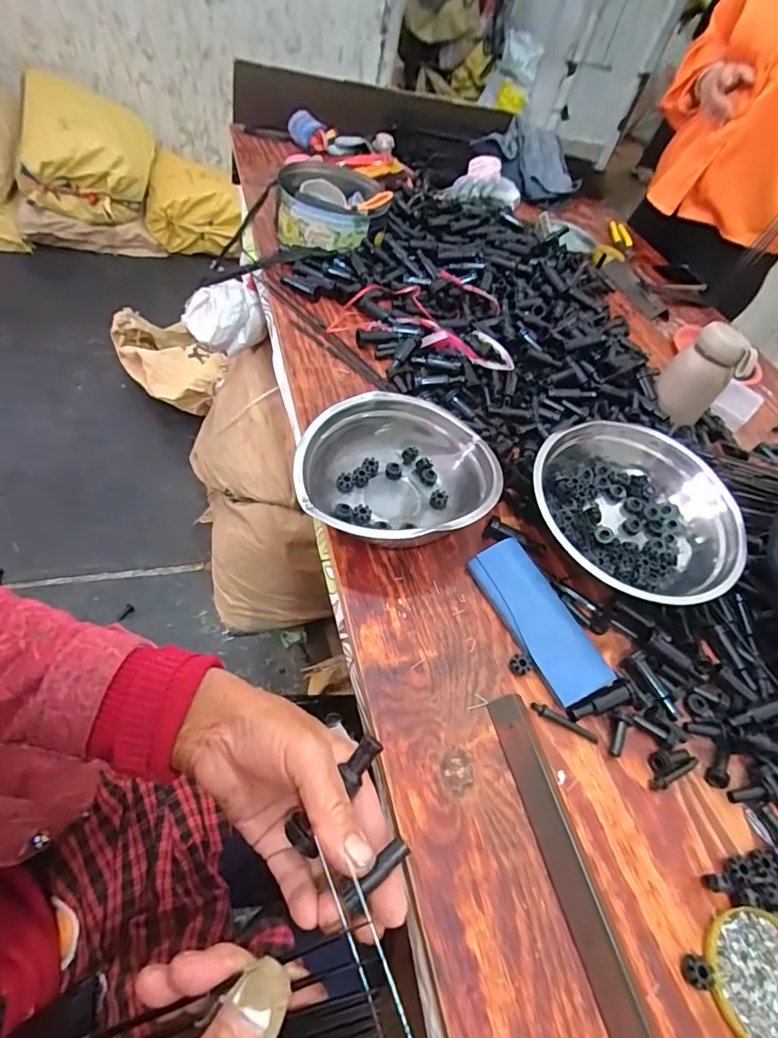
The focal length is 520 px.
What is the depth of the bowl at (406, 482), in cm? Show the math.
Edges: (292, 469), (501, 469)
True span: about 21.8 cm
Span in pixels = 501 - 292 = 209 px
Depth = focal length * true span / span in pixels = 520 * 21.8 / 209 = 54.2 cm
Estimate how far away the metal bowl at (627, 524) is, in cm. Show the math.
Edges: (539, 513), (741, 513)
True span: about 21.4 cm
Span in pixels = 741 - 539 = 202 px
Depth = focal length * true span / span in pixels = 520 * 21.4 / 202 = 55.1 cm
